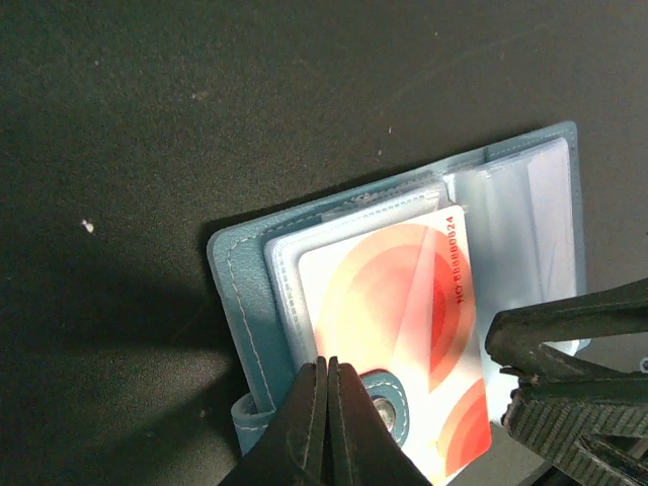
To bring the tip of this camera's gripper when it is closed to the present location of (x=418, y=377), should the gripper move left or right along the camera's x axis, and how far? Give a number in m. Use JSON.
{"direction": "right", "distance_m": 0.026}

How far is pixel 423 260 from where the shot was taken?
11.1 cm

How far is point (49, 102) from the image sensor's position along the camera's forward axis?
0.237ft

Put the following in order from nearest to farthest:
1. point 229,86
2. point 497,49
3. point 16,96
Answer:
point 16,96, point 229,86, point 497,49

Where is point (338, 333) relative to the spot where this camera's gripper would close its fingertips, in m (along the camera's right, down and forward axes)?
(0.003, -0.011, 0.003)

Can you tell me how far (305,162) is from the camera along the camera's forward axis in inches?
4.06

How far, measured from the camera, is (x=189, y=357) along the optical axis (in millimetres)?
91

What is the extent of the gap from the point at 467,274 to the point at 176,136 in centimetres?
8.9

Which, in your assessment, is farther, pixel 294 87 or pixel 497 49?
pixel 497 49

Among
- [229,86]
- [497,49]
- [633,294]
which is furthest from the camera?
[497,49]

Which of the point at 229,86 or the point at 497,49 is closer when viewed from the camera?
the point at 229,86

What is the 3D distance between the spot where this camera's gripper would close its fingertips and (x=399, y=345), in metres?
0.025

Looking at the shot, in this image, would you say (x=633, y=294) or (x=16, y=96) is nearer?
(x=16, y=96)

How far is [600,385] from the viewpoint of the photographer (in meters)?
0.089

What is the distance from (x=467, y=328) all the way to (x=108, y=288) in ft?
0.327

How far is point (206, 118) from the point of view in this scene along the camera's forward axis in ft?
0.290

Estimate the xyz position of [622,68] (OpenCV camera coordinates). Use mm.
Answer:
(151, -90, 200)

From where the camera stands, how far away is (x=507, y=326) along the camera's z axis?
118 millimetres

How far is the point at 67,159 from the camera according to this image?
75 millimetres

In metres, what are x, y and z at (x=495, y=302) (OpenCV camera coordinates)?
(0.060, 0.020, 0.139)

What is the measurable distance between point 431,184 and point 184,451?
0.313ft

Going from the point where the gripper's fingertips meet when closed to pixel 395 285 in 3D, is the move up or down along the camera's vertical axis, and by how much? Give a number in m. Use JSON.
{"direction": "up", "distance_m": 0.023}

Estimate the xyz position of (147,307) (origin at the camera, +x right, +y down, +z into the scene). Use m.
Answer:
(-0.038, 0.013, 0.085)

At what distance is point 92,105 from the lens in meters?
0.076

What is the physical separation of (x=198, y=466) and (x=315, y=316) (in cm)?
4.5

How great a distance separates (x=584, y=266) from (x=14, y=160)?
0.676ft
